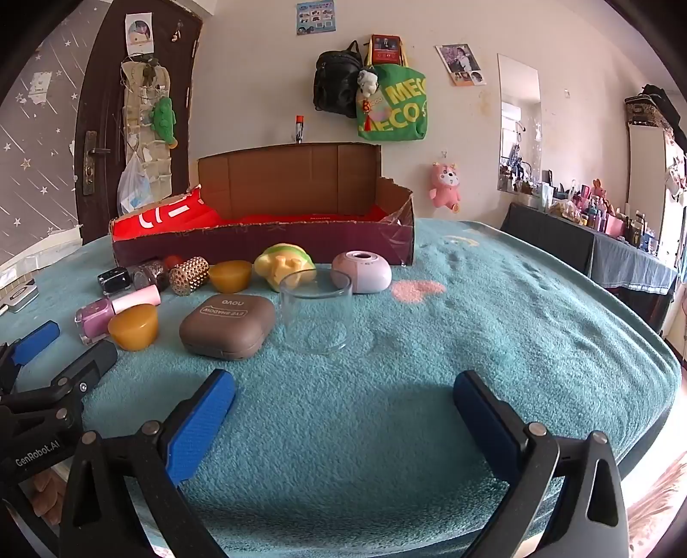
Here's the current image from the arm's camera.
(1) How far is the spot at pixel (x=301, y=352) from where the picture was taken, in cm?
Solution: About 13.3 cm from the camera.
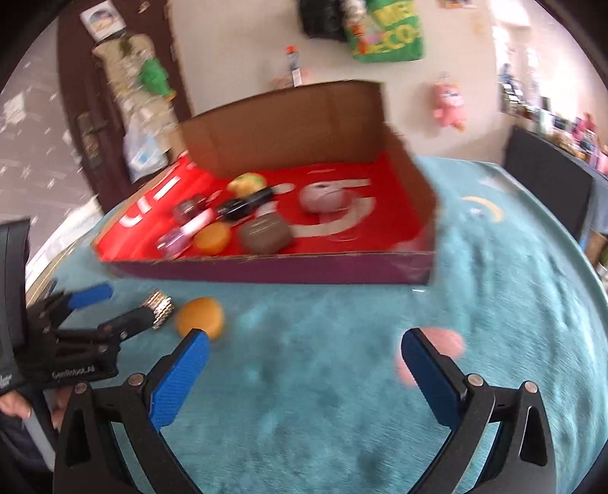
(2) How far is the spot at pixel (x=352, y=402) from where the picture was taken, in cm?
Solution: About 11.1 cm from the camera.
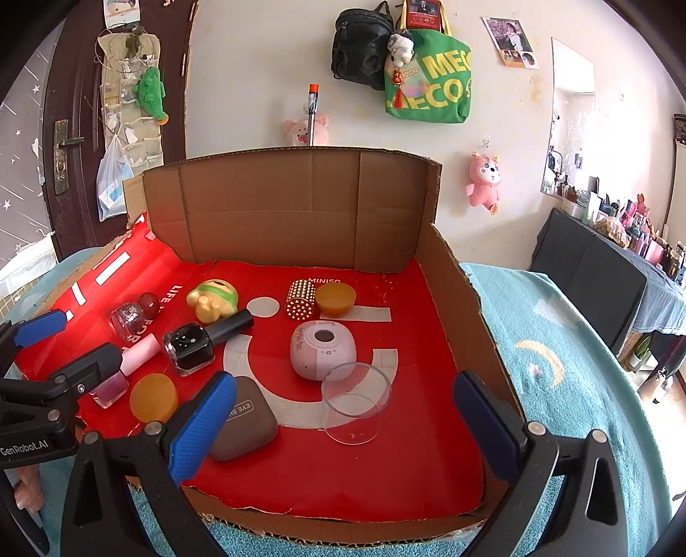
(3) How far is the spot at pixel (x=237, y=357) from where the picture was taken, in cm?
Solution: About 18.5 cm from the camera.
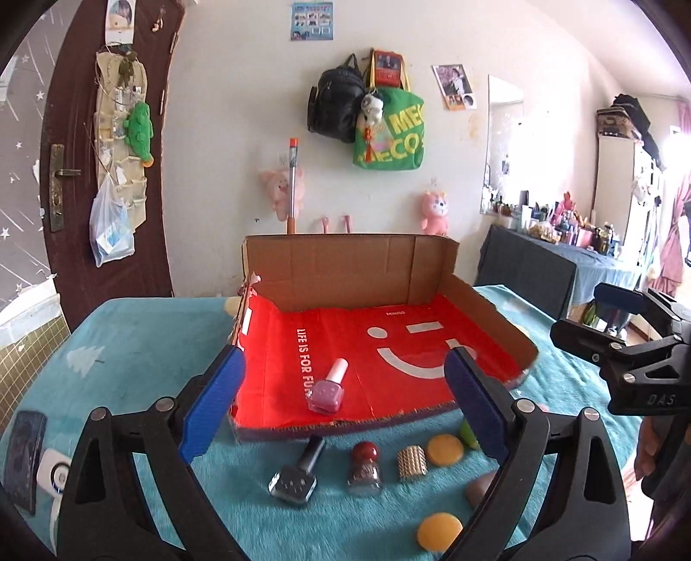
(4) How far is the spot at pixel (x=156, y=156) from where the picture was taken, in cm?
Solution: About 95.9 cm from the camera.
